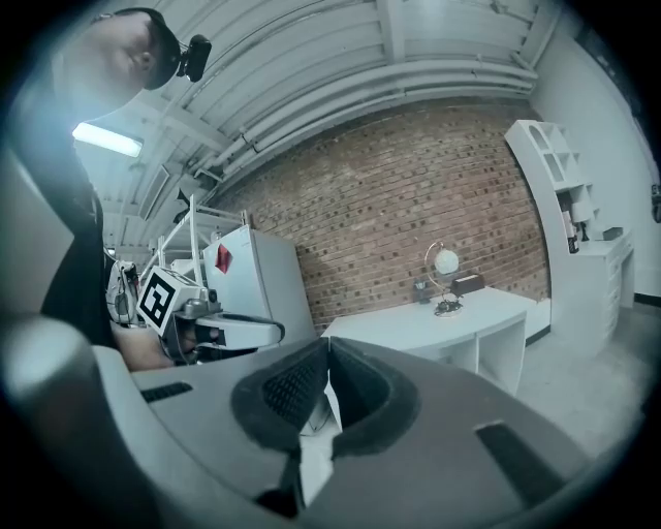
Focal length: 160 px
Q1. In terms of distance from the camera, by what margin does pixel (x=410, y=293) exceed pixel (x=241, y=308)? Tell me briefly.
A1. The camera's distance to pixel (x=410, y=293) is greater than its distance to pixel (x=241, y=308) by 27.3 cm.

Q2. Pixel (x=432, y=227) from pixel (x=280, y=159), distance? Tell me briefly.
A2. From pixel (x=432, y=227) to pixel (x=280, y=159) it is 159.6 cm.

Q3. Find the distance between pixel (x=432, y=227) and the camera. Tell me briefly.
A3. The z-distance from the camera to pixel (x=432, y=227) is 104.8 cm.

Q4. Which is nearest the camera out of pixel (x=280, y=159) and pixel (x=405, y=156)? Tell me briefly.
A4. The nearer to the camera, of pixel (x=280, y=159) and pixel (x=405, y=156), is pixel (x=405, y=156).

